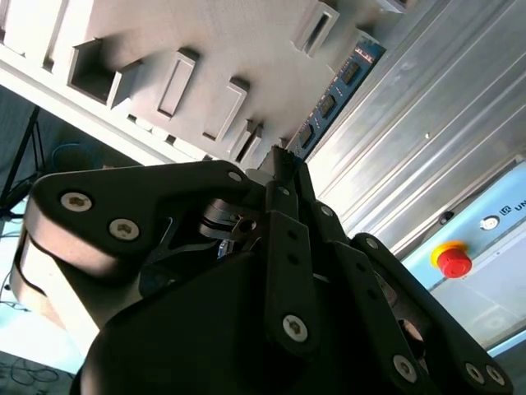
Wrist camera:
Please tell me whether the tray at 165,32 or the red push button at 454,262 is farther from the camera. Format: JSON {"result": "red push button"}
